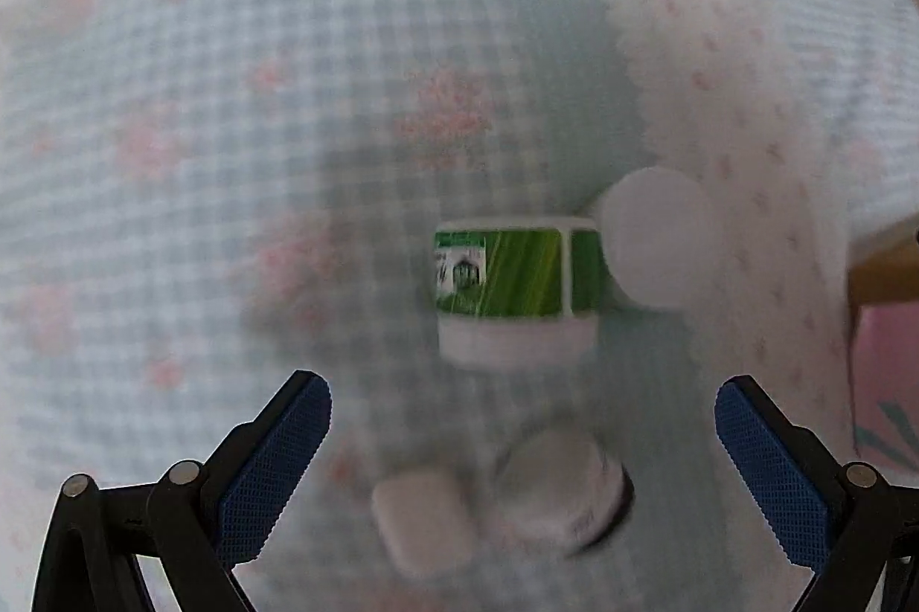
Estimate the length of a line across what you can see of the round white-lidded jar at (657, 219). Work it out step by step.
True span ~ 7.1 cm
Edge pixels: (642, 169), (685, 310)
Span in pixels = sqrt((685 - 642)**2 + (310 - 169)**2) = 147 px
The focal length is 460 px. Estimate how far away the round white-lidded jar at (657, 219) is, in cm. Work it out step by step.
Depth = focal length * true span / span in pixels = 460 * 7.1 / 147 = 22.2 cm
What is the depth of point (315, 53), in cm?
21.3
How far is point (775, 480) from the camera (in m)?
0.075
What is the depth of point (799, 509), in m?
0.065
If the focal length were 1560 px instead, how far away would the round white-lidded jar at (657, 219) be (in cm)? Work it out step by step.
Depth = focal length * true span / span in pixels = 1560 * 7.1 / 147 = 75.3 cm
